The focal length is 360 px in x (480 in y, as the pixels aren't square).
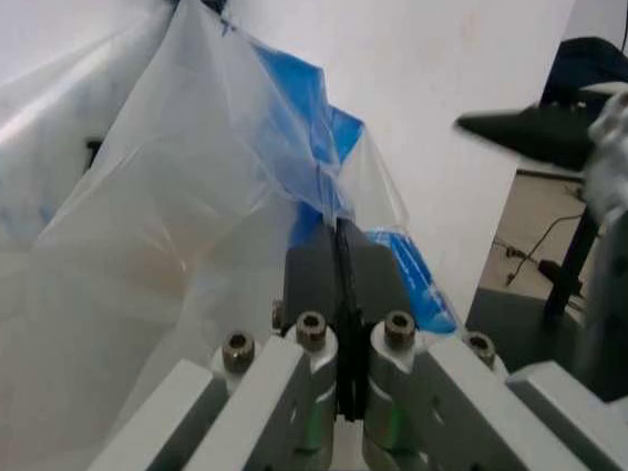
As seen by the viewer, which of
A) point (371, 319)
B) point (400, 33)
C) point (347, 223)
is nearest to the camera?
point (371, 319)

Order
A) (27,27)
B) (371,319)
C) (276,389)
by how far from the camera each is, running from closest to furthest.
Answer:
(276,389)
(371,319)
(27,27)

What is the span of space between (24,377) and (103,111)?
17.9 centimetres

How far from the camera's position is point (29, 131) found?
23.6cm

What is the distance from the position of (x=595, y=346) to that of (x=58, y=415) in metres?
0.386

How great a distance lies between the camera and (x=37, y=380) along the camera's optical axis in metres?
0.293

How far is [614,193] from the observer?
17.8cm

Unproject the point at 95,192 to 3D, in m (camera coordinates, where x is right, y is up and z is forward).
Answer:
(-0.169, 0.025, 0.272)

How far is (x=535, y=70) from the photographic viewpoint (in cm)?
51.6

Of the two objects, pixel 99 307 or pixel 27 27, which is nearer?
pixel 27 27

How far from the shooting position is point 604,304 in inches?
6.41

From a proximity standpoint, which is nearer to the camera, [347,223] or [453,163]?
[347,223]

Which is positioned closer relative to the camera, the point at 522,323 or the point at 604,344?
the point at 604,344

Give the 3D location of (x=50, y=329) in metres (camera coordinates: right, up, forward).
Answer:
(-0.217, -0.058, 0.287)

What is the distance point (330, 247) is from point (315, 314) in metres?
0.032

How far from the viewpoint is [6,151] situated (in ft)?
0.759

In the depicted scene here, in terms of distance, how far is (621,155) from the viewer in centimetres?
17.6

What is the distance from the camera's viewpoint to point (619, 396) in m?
0.151

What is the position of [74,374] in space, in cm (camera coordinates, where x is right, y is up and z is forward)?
(-20.8, -9.0, 30.4)

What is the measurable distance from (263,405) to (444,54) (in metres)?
0.430

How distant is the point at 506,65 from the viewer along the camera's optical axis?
0.483 meters

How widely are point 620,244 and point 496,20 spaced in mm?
353

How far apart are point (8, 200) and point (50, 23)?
95 mm
